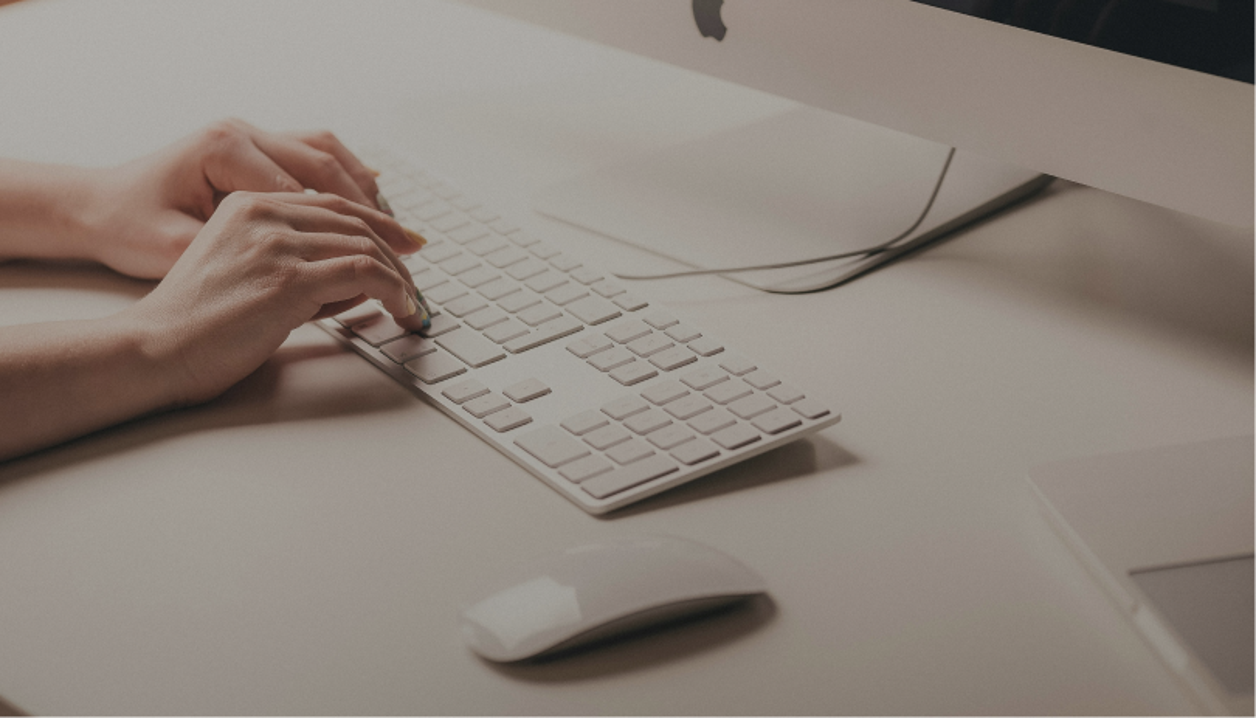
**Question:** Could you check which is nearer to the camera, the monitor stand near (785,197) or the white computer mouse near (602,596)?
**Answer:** white computer mouse

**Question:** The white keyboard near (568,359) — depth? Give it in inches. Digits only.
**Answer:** 30.1

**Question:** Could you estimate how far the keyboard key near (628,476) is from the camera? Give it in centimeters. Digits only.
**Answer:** 69.3

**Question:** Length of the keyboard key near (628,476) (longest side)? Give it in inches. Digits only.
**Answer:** 1.5

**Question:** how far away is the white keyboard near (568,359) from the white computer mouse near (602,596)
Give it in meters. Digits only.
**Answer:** 0.168

